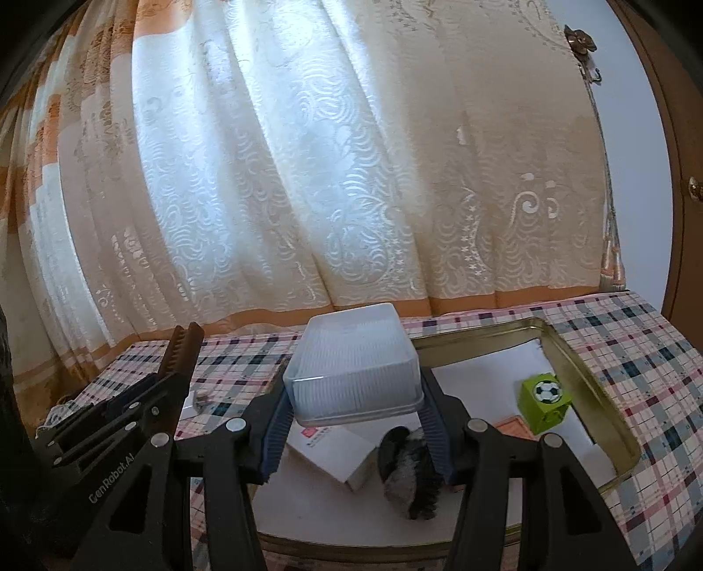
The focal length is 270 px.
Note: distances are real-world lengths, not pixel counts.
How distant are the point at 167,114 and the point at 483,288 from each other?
0.62 metres

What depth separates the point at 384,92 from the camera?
0.27 meters

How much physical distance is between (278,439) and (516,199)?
1.183 ft

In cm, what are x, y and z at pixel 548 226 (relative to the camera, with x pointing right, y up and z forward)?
(26.8, 10.5, 29.1)

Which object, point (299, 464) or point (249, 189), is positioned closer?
point (299, 464)

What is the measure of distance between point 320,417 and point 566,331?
1.119 feet

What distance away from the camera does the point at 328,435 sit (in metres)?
0.20

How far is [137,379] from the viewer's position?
0.40 metres

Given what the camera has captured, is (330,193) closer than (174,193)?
Yes

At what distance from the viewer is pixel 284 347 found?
0.41 m

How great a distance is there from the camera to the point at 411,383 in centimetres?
10.0

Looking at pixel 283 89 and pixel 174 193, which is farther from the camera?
pixel 174 193

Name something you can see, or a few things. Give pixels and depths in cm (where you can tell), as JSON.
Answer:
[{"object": "football", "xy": [545, 397], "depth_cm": 16.7}, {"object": "comb", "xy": [180, 352], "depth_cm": 16.3}, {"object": "white card box", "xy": [334, 453], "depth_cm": 18.1}, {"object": "dark pine cone", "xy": [409, 475], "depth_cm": 14.6}, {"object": "clear plastic box", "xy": [352, 365]}, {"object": "orange block", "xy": [512, 426], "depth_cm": 17.2}]

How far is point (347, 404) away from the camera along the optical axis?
99 millimetres

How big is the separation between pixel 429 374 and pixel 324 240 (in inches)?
11.99

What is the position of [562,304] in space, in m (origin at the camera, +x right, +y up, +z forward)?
(0.316, -0.003, 0.323)

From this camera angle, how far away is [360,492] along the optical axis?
0.551ft

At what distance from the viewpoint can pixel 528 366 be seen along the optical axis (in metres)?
0.23
